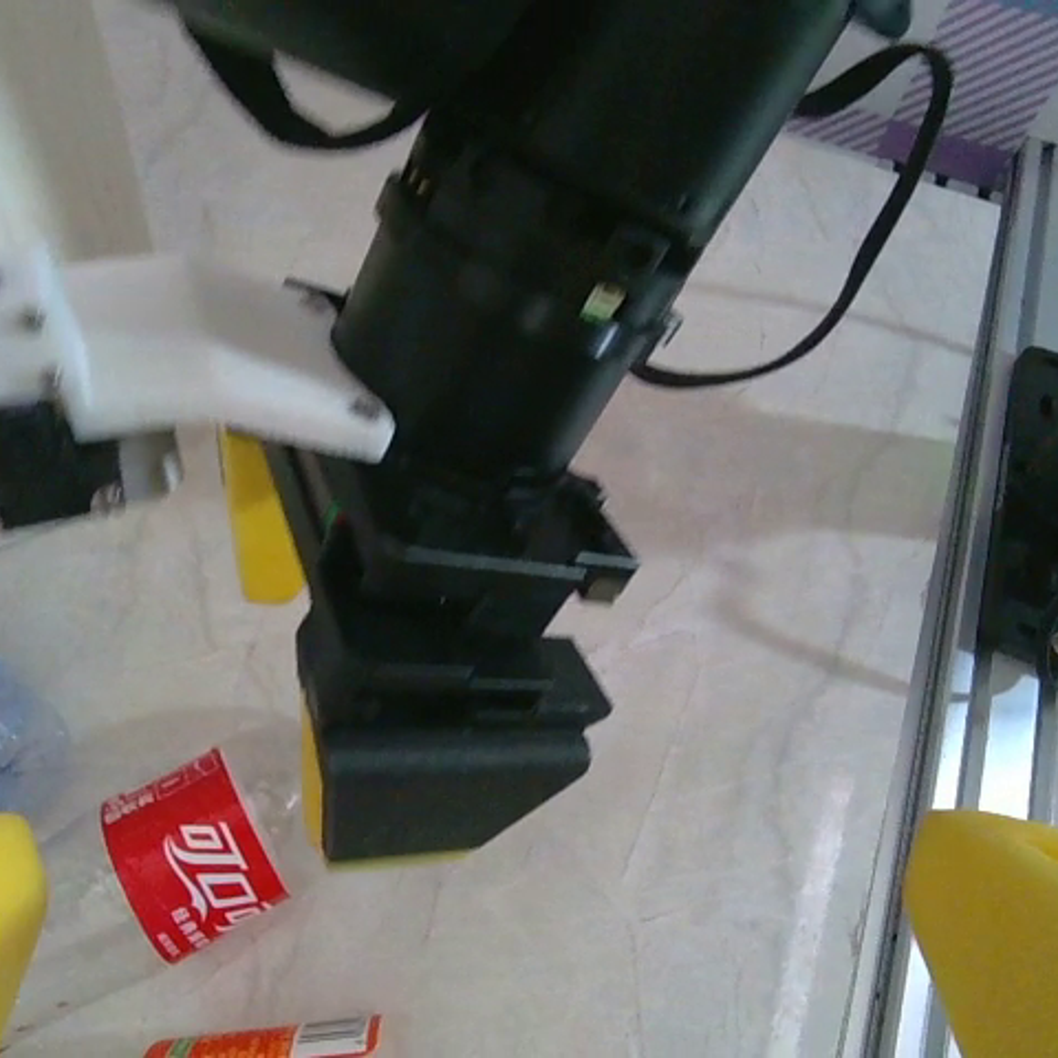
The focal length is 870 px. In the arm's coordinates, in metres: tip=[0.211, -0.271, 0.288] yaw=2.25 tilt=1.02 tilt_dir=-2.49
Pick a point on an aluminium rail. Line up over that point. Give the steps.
Aluminium rail: at (964, 563)
Spot straight below the gripper: (444, 1014)
Offset right in the picture ≈ 0.258 m
Offset up in the picture ≈ 0.194 m
Picture right, in the arm's axes = (cos(yaw), sin(yaw)) = (cos(2.25), sin(2.25)) = (-0.628, 0.778)
Picture up, in the arm's axes = (-sin(yaw), cos(yaw)) = (-0.778, -0.628)
Move = offset right × picture right + offset up × picture up = 0.258 × (-0.628, 0.778) + 0.194 × (-0.778, -0.628) = (-0.313, 0.079) m
Goal = tip + move = (0.211, -0.271) + (-0.313, 0.079) = (-0.102, -0.192) m
Length of the move = √((-0.313)² + 0.079²) = 0.323 m
Already lined up (within 0.02 m)? 0.323 ≥ 0.02, so no
